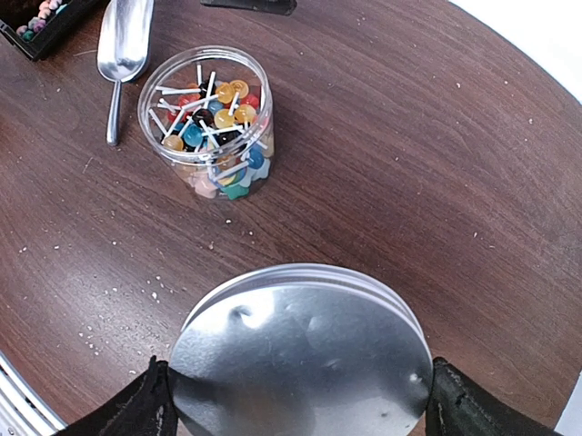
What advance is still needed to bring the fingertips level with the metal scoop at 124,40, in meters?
The metal scoop at 124,40: 0.243 meters.
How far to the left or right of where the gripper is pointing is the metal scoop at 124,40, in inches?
Approximately 7.2 inches to the left.
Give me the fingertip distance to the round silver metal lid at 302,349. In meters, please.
Close to 0.025 meters.
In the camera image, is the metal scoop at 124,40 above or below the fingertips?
The metal scoop at 124,40 appears above the fingertips in the camera image.
